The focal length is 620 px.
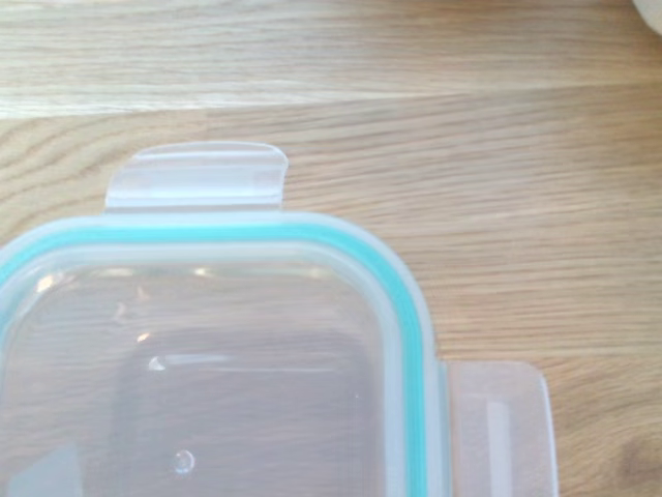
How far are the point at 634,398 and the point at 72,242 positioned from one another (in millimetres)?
210

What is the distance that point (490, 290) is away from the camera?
0.222 meters

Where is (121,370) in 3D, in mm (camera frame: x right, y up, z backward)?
(-79, -42, -225)

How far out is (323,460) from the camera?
0.213m

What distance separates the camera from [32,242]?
0.241 m

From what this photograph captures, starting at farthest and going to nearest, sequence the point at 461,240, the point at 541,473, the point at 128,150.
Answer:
the point at 128,150
the point at 461,240
the point at 541,473

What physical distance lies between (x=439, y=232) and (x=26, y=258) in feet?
0.516

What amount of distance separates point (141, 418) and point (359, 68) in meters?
0.155

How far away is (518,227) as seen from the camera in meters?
0.227

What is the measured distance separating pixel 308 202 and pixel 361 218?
0.84 inches

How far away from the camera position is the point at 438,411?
213 millimetres

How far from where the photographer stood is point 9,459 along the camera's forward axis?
22.2 centimetres

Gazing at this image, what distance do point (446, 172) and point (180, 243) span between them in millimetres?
104

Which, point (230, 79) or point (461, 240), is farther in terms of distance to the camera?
point (230, 79)

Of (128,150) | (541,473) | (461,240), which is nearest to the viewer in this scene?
(541,473)

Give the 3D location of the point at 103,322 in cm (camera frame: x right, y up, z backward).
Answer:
(-8.7, -2.6, -23.1)

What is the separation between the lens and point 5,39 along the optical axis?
26.5cm

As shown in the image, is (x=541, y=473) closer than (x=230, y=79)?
Yes

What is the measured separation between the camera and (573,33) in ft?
0.795

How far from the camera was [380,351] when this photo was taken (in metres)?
0.220

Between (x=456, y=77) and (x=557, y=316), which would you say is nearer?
(x=557, y=316)

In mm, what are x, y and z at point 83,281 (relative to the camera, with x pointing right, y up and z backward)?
(-97, -11, -236)
